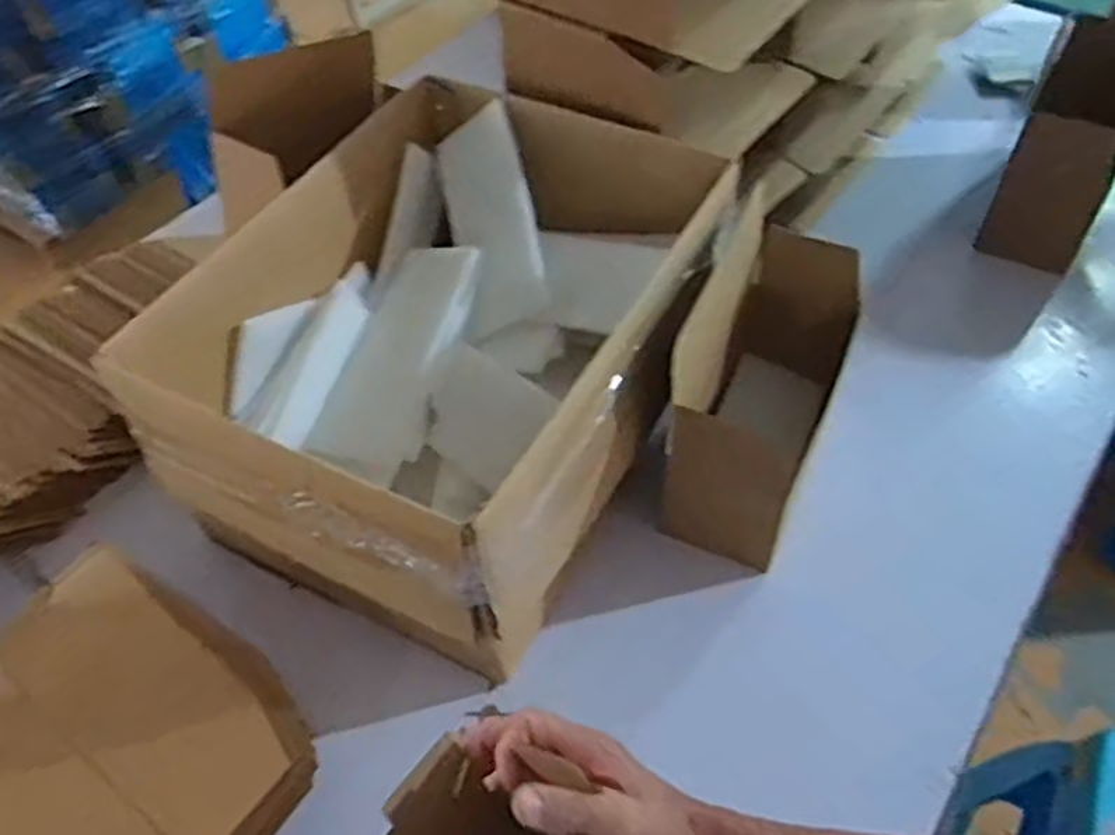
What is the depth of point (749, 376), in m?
0.840
